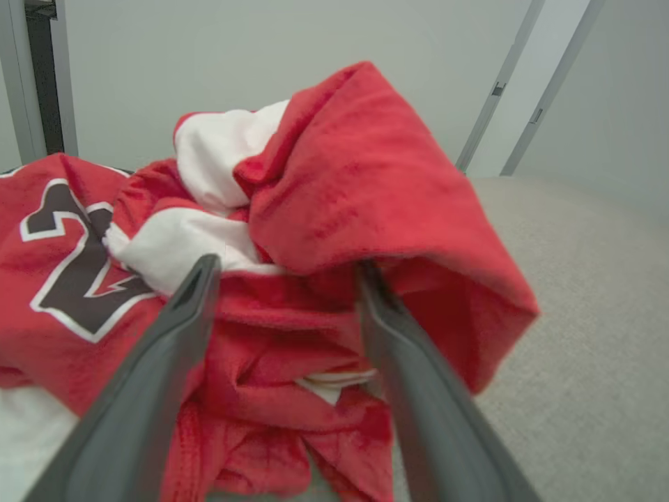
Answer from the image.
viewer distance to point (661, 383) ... 0.235 m
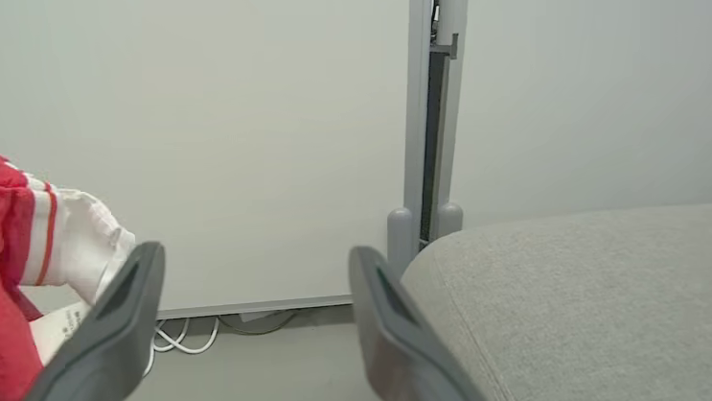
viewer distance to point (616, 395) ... 0.287 m
